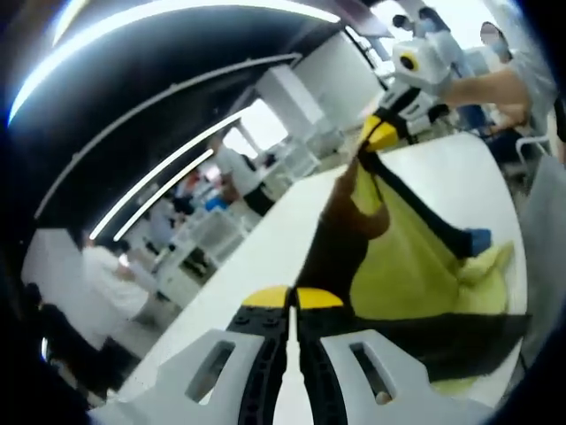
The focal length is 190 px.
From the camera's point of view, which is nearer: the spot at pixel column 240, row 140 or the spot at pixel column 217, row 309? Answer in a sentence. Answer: Of the spot at pixel column 240, row 140 and the spot at pixel column 217, row 309, the shallower in depth is the spot at pixel column 217, row 309.
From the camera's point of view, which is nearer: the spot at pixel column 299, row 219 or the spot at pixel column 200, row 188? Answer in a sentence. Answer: Of the spot at pixel column 299, row 219 and the spot at pixel column 200, row 188, the shallower in depth is the spot at pixel column 299, row 219.
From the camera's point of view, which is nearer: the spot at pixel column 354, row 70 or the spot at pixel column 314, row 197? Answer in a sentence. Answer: Of the spot at pixel column 354, row 70 and the spot at pixel column 314, row 197, the shallower in depth is the spot at pixel column 314, row 197.
